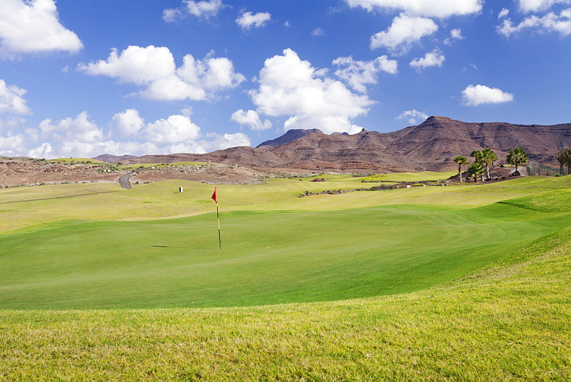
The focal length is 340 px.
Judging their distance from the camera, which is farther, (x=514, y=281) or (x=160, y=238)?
(x=160, y=238)

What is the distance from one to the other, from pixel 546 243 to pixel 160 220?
38708mm

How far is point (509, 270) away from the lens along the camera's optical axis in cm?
1169

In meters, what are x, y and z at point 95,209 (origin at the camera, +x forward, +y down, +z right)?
(55.88, 3.08, -31.63)

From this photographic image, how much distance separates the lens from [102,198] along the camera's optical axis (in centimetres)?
6294

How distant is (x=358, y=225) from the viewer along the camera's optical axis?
99.3 ft

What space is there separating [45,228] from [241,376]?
1381 inches

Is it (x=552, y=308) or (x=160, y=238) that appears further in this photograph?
(x=160, y=238)

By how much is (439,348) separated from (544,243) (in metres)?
11.7

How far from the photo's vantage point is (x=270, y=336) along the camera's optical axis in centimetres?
664

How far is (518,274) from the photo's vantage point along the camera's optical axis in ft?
35.0

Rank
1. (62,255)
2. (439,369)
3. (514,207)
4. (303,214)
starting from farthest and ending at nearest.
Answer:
1. (303,214)
2. (514,207)
3. (62,255)
4. (439,369)

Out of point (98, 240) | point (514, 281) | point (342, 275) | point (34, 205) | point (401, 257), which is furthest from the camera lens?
point (34, 205)

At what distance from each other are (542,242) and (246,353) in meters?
14.4

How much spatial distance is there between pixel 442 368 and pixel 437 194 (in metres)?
54.3

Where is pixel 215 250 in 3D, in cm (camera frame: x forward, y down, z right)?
(2302, 404, -479)

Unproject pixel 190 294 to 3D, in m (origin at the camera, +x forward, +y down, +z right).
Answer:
(13.16, 4.03, -3.70)

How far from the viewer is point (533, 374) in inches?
191

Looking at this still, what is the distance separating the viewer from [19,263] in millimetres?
19641

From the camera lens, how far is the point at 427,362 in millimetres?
5355

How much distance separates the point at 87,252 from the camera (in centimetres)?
2238

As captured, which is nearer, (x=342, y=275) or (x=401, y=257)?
(x=342, y=275)

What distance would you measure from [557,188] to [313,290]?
50727mm
